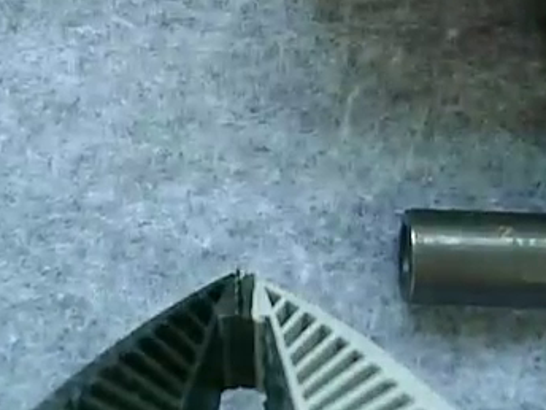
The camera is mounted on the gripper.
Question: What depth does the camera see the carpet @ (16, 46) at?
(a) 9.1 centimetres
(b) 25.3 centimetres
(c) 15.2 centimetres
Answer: c

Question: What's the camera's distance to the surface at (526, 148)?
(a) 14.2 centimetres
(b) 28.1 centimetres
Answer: a

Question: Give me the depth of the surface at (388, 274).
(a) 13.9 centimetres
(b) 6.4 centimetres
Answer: a

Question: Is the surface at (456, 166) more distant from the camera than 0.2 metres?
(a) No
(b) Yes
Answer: a

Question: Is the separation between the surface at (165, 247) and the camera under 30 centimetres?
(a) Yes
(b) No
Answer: a

